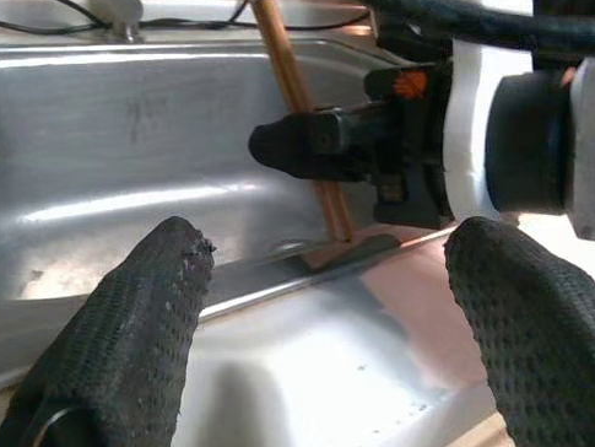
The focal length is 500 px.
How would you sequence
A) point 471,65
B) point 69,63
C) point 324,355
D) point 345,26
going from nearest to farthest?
point 471,65
point 324,355
point 69,63
point 345,26

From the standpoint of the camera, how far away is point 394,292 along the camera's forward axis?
0.200 metres

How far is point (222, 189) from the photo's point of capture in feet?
2.006

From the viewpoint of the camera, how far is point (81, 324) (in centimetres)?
6.6

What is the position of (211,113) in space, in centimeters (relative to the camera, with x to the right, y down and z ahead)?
(-10.0, -12.8, 57.2)

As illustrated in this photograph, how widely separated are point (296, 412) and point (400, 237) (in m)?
0.098

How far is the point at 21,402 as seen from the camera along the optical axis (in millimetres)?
58

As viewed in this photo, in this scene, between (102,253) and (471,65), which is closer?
(471,65)

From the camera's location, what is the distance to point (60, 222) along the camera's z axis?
515mm

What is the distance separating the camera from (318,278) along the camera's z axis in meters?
0.200

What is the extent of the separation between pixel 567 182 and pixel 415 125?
0.048 metres

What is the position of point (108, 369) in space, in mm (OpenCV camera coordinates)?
(-23, 18, 60)

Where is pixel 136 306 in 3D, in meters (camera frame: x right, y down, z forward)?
(-0.023, 0.012, 0.069)

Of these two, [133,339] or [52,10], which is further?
[52,10]

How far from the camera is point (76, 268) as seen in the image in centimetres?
48.3

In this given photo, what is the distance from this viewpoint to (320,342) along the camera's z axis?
178mm

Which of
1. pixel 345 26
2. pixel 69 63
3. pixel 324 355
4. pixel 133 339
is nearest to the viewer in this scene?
pixel 133 339

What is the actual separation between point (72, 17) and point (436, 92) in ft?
1.650

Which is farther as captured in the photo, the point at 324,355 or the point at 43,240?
the point at 43,240

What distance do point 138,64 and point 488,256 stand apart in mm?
494

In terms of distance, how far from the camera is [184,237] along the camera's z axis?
0.091 m

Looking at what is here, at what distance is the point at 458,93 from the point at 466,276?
0.236 feet

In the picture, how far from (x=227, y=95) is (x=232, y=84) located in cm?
1.4
